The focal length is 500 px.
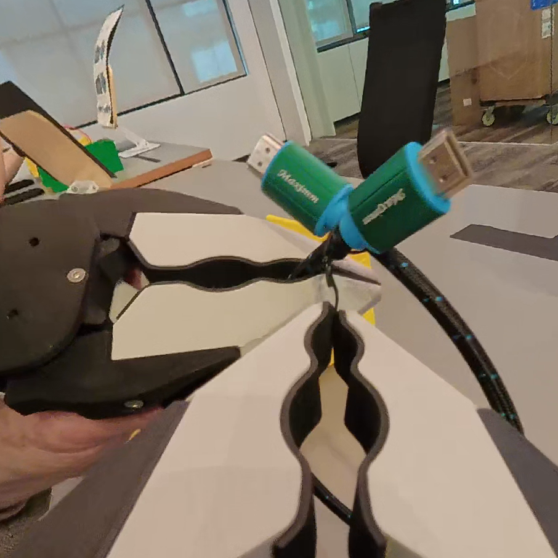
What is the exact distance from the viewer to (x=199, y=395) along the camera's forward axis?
9.7cm

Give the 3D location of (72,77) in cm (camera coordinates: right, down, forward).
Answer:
(-172.0, -164.3, 487.4)

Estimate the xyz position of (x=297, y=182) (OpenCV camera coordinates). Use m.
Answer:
(0.007, -0.028, 0.166)

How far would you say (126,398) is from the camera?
0.15 metres

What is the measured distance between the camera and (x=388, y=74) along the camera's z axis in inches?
54.94

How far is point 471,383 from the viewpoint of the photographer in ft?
1.31

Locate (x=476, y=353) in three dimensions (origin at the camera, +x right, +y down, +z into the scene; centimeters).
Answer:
(6.1, 2.4, 14.2)

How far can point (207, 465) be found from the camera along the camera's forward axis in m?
0.08

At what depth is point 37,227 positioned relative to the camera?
0.19m

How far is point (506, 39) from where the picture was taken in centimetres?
362.0

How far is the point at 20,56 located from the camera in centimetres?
468.6

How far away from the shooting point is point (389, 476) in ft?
0.24
